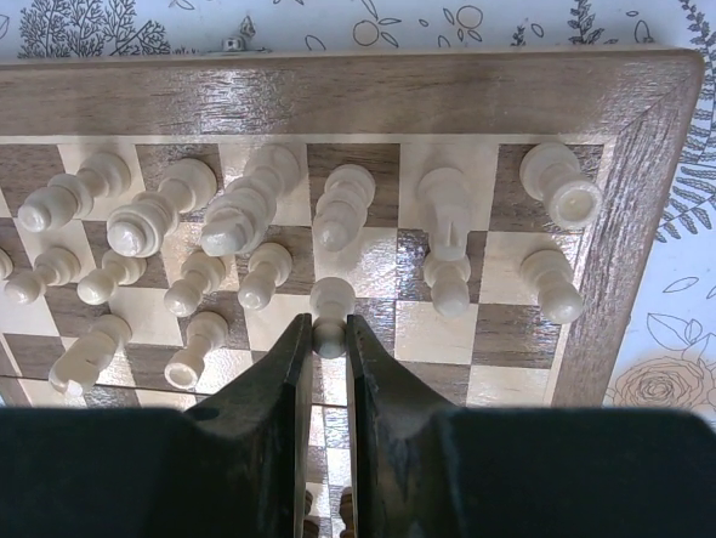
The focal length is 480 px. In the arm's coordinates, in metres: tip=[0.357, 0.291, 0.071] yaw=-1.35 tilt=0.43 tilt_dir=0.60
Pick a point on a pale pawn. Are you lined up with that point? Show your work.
Pale pawn: pixel (272, 260)
Going straight down, the gripper lands at: (326, 328)
Error right in the image ≈ -0.024 m
Error up in the image ≈ 0.009 m
Image right, in the arm's axes = (cos(yaw), sin(yaw)) = (cos(-1.35), sin(-1.35)) = (0.219, -0.976)
Image up, in the arm's axes = (-sin(yaw), cos(yaw)) = (0.976, 0.219)
Move = error right × image right + error up × image up = -0.024 × (0.219, -0.976) + 0.009 × (0.976, 0.219) = (0.004, 0.025) m
Goal = tip + move = (0.357, 0.291) + (0.004, 0.025) = (0.361, 0.316) m
Distance to move = √(0.004² + 0.025²) = 0.025 m
Lined up (within 0.02 m)? 0.025 ≥ 0.02, so no
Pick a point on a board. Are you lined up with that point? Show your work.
Board: pixel (21, 124)
Going straight down, the gripper lands at: (326, 328)
Error right in the image ≈ -0.116 m
Error up in the image ≈ 0.055 m
Image right, in the arm's axes = (cos(yaw), sin(yaw)) = (cos(-1.35), sin(-1.35)) = (0.219, -0.976)
Image up, in the arm's axes = (-sin(yaw), cos(yaw)) = (0.976, 0.219)
Move = error right × image right + error up × image up = -0.116 × (0.219, -0.976) + 0.055 × (0.976, 0.219) = (0.028, 0.125) m
Goal = tip + move = (0.357, 0.291) + (0.028, 0.125) = (0.385, 0.416) m
Distance to move = √(0.028² + 0.125²) = 0.128 m
Lined up (within 0.02 m)? 0.128 ≥ 0.02, so no
